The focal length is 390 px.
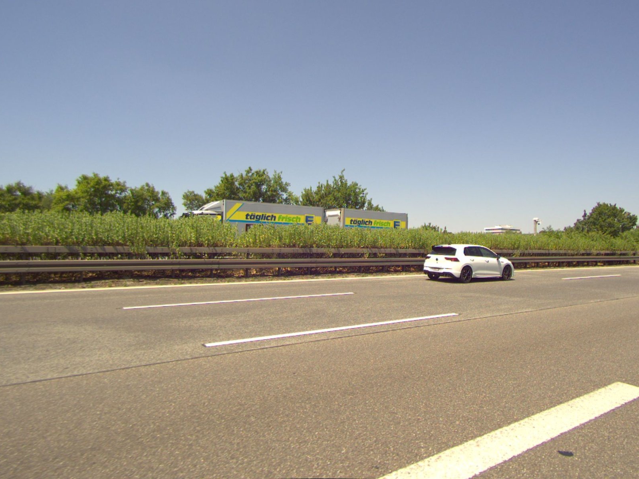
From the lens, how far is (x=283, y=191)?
138ft

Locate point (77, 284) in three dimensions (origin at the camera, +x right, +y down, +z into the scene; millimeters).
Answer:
(-6871, 1218, 11240)

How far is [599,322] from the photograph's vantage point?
7340 millimetres

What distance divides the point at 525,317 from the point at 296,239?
9.61 metres

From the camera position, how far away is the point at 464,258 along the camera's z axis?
15.0 m

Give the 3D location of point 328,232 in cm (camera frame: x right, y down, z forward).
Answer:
(37, -31, 1678)

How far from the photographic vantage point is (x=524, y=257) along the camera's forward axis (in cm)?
2421

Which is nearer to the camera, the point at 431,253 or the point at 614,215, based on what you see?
the point at 431,253

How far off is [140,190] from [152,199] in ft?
4.63

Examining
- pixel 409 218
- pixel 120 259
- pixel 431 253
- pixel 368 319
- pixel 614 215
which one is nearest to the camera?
pixel 368 319

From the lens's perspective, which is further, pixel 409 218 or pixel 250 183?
pixel 250 183

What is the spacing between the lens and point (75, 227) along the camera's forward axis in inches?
469

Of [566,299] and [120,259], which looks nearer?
[566,299]

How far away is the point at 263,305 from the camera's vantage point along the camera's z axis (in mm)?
8568

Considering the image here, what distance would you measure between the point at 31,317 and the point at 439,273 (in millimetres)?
11942

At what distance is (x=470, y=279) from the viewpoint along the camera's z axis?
1491 centimetres

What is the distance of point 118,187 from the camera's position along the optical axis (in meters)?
32.0

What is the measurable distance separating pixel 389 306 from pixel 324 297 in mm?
1870

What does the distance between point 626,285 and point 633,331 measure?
354 inches

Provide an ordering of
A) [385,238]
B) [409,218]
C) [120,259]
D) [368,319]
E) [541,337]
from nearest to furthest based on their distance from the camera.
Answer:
[541,337] < [368,319] < [120,259] < [385,238] < [409,218]

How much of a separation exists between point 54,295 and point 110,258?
2.86m

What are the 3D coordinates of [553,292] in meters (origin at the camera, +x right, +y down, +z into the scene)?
(7.03, 1.52, 11.70)

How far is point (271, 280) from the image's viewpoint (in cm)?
1338
